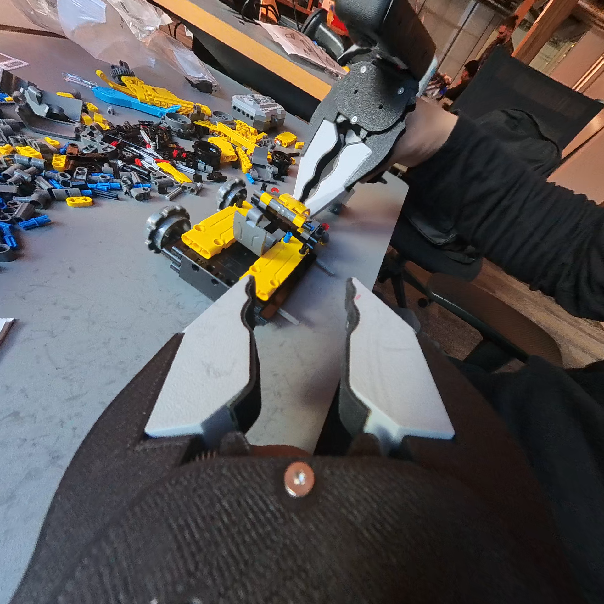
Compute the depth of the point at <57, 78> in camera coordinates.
308 mm
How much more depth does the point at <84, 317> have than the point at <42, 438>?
38 mm
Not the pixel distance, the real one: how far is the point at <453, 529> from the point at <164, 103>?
469 mm
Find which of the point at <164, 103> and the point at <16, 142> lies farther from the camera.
the point at <164, 103>
